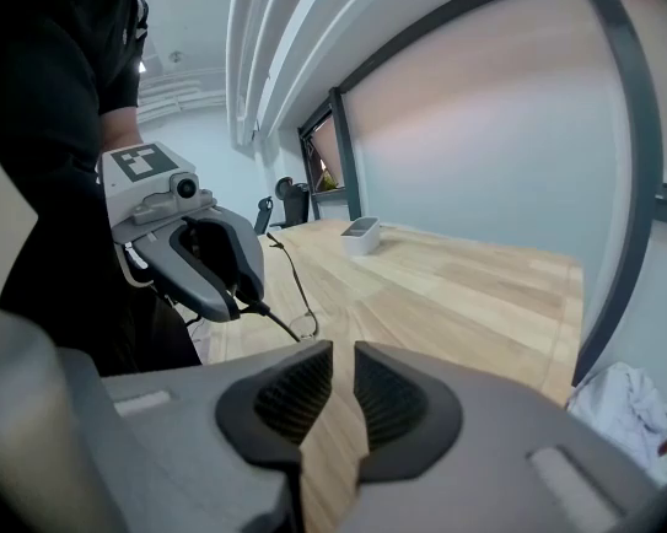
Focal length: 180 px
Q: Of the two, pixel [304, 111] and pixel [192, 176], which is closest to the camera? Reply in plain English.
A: That's pixel [192, 176].
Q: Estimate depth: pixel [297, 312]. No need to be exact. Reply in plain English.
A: It's about 1 ft away.
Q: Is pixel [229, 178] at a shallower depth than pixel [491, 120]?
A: no
